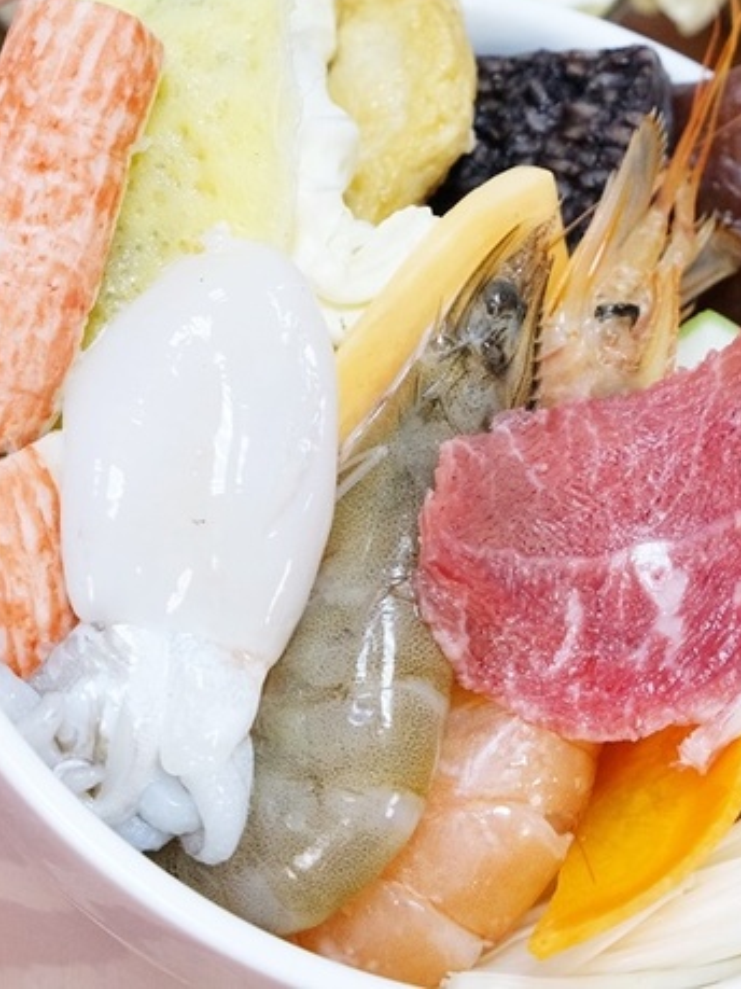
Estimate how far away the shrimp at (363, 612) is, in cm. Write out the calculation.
Edge pixels: (553, 230), (245, 920)
True size ≈ 10.4 cm
Apparent size = √((553 - 245)² + (920 - 230)²) = 756 px
Focal length ≈ 1930 px
Depth = focal length · true size / apparent size = 1930 · 10.4 / 756 = 26.6 cm
